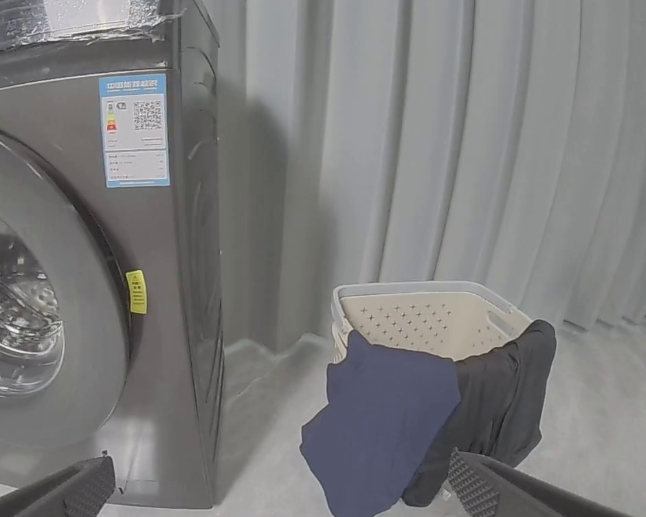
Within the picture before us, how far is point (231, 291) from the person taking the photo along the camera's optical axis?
0.993 metres

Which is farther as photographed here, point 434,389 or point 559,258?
point 559,258

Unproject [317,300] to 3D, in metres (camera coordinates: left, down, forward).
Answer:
(0.015, 0.131, 1.102)

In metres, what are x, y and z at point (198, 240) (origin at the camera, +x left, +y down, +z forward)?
(0.163, -0.025, 0.454)

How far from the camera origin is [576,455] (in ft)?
2.442

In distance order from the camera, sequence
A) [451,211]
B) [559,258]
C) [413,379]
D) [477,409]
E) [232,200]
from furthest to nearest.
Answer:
[559,258]
[451,211]
[232,200]
[477,409]
[413,379]

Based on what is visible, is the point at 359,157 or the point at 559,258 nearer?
the point at 359,157

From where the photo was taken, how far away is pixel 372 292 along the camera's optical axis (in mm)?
758

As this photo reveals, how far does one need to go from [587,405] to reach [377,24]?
47.74 inches

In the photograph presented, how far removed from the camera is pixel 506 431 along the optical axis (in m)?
0.583

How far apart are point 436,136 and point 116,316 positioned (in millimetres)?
862

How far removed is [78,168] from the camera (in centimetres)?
30.7

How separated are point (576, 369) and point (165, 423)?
1.306 meters

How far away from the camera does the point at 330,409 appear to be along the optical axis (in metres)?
0.558

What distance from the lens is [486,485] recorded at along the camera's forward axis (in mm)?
82

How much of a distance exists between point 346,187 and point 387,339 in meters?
0.412

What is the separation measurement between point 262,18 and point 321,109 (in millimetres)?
267

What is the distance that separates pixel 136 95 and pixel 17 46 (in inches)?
5.47

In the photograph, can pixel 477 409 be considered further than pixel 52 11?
Yes

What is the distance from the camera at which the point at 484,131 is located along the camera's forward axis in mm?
962

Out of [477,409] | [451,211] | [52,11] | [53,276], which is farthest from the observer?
[451,211]

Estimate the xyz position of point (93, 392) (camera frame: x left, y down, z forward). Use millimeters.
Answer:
(277, 163, 361)

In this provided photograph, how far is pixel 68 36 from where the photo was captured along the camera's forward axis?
25.1 cm
